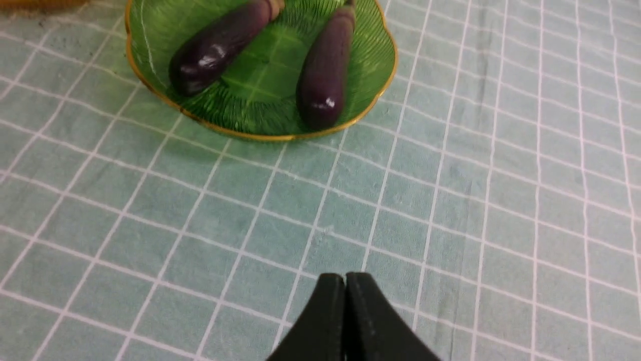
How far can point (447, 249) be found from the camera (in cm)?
38.6

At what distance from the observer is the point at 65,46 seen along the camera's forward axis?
41.8cm

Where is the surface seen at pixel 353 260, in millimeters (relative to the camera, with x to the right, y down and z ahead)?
(19, 58, 365)

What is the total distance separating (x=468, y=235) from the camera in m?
0.40

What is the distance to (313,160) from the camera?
0.41m

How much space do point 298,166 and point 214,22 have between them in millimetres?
155

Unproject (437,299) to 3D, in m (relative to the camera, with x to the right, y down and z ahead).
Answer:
(0.085, 0.088, 0.361)

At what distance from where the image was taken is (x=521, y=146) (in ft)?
1.51

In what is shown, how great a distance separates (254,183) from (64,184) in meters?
0.14

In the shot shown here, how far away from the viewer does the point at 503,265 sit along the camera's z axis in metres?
0.39

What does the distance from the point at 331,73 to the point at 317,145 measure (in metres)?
0.06

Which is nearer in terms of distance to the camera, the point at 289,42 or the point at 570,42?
the point at 289,42

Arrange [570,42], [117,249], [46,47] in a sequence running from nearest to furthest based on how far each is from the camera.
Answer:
[117,249], [46,47], [570,42]

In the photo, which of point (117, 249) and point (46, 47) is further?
point (46, 47)

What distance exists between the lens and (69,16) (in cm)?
43.6

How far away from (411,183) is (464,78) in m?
0.16

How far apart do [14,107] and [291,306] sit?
28.6 centimetres

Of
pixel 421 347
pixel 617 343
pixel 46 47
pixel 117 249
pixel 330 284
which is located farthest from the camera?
pixel 46 47

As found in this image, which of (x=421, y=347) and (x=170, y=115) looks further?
(x=170, y=115)

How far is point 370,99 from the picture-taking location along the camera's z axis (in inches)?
16.45

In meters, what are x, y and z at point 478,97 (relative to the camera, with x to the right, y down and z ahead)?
(0.159, -0.098, 0.486)

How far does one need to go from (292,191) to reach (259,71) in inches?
5.44

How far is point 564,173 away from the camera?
0.45 m
